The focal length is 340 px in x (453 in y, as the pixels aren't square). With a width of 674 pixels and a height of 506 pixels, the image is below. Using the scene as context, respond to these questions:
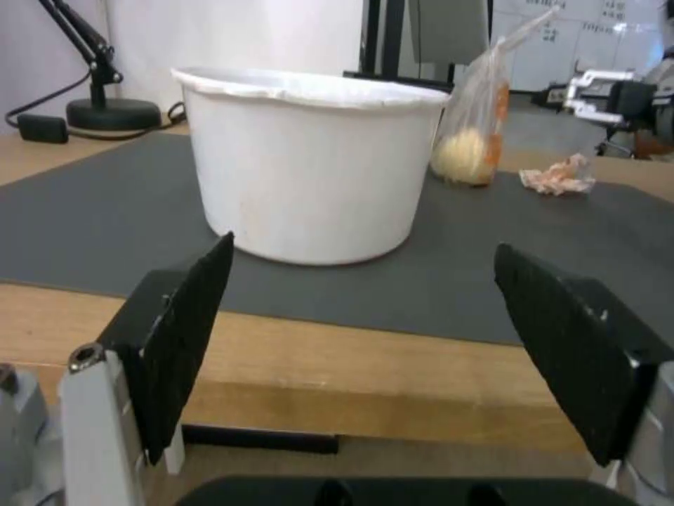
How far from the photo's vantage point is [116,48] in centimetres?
75.7

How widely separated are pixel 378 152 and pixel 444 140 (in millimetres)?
266

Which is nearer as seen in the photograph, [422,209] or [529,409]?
[529,409]

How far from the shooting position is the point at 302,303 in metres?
0.210

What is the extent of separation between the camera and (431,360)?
0.181m

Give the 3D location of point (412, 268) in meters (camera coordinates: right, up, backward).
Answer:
(0.057, -0.008, -0.255)

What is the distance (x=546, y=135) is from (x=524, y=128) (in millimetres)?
211

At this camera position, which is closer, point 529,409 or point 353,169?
point 529,409

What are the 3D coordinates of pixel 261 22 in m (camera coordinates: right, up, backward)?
(-0.163, 0.380, -0.736)

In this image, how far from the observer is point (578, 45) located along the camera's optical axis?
261.3 cm

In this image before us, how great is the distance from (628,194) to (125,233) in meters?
0.629

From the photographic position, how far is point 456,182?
441 millimetres

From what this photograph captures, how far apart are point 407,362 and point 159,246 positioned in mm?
189

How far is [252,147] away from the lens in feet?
0.670

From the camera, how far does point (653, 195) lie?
50.3cm

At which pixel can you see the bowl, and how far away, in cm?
[308, 161], 20.2 cm

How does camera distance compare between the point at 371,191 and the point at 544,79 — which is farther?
the point at 544,79

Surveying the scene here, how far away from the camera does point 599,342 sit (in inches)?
2.95
